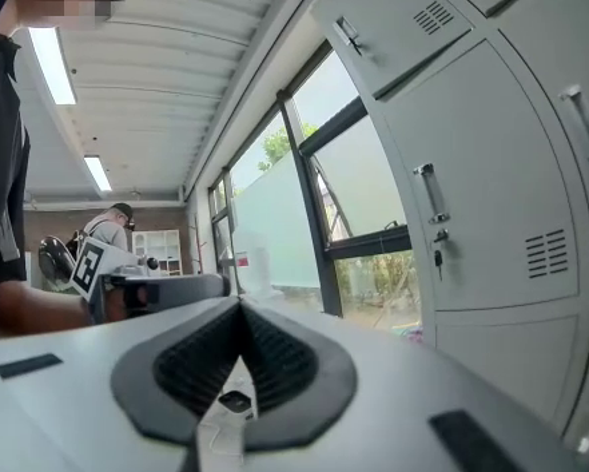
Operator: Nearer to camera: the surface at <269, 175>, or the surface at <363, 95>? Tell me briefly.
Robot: The surface at <363, 95>, by the look of it.
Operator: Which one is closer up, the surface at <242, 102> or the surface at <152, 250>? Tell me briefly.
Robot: Going with the surface at <242, 102>.
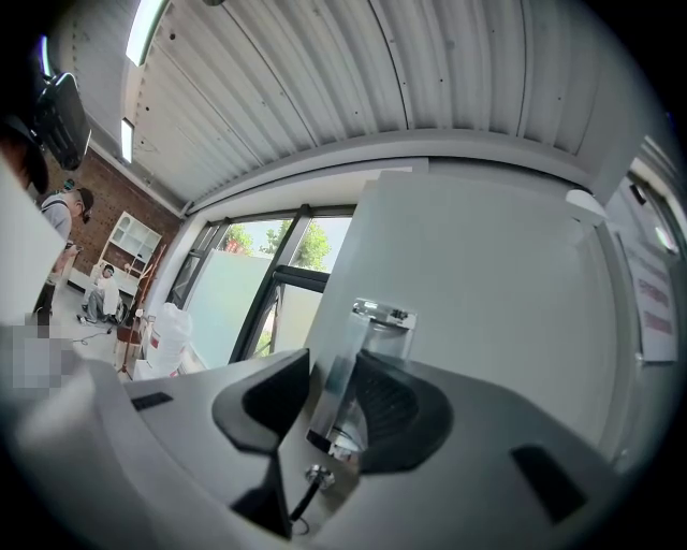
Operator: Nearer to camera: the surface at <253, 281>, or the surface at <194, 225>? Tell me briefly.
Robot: The surface at <253, 281>, by the look of it.
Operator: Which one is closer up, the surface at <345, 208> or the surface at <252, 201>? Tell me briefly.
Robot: Going with the surface at <345, 208>.
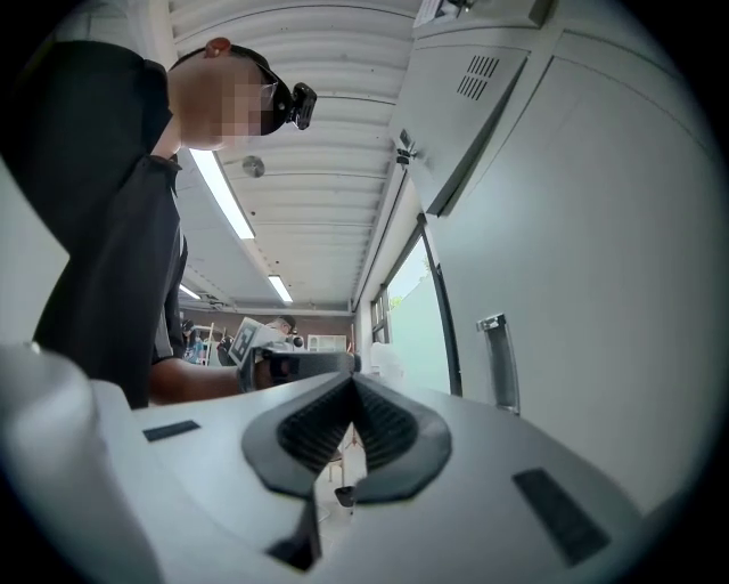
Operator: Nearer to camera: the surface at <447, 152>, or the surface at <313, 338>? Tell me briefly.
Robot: The surface at <447, 152>, by the look of it.
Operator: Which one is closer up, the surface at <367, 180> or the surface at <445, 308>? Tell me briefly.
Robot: Going with the surface at <445, 308>.
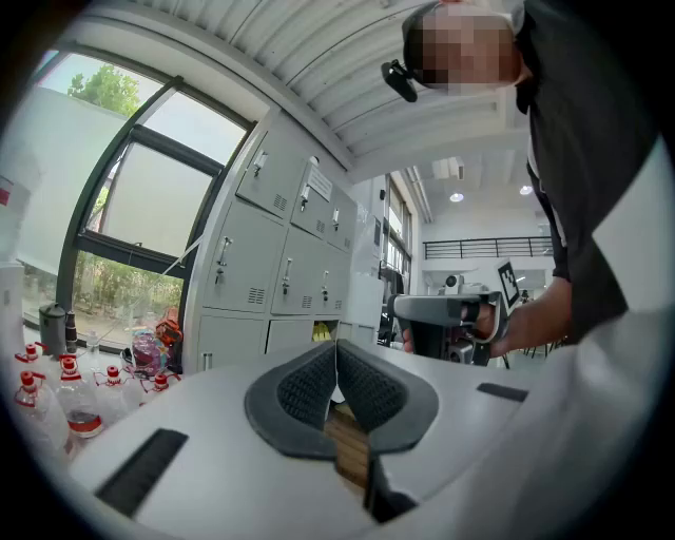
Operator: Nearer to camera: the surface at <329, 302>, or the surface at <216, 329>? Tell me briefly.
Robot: The surface at <216, 329>, by the look of it.
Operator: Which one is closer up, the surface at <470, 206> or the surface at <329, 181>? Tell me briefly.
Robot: Going with the surface at <329, 181>.
